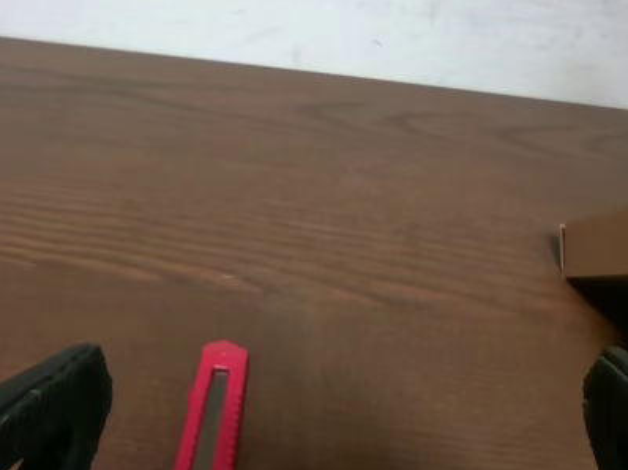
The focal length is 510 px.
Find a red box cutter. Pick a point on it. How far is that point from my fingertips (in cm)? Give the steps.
Where the fingertips would meet: at (338, 374), depth ≈ 9.5 cm
Red box cutter: at (207, 450), depth ≈ 22.8 cm
Ahead = object depth − fingertip depth = 22.8 − 9.5 = 13.3 cm
Right of the fingertips ≈ -6.0 cm
Down from the fingertips ≈ 8.2 cm
Total distance = √(ahead² + right² + down²) = √(13.3² + (-6.0)² + 8.2²) = 16.7 cm
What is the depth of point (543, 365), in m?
0.291
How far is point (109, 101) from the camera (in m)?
0.489
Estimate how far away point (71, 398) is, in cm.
8.6
